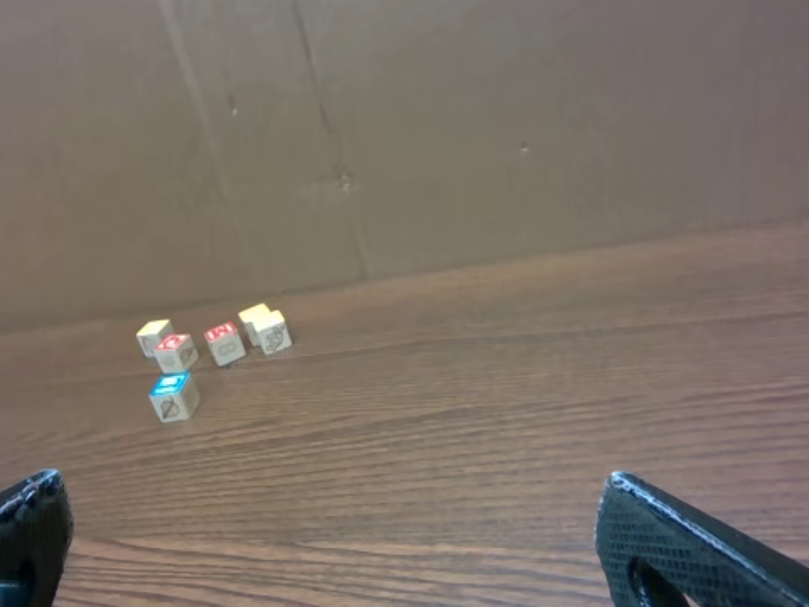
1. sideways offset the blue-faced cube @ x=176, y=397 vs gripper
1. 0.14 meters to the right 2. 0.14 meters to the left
2.
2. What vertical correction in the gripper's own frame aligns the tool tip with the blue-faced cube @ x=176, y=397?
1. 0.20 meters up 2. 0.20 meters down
2.
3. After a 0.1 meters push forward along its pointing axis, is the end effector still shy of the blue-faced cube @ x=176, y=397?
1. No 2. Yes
2.
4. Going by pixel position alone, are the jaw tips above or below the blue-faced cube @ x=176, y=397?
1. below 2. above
1.
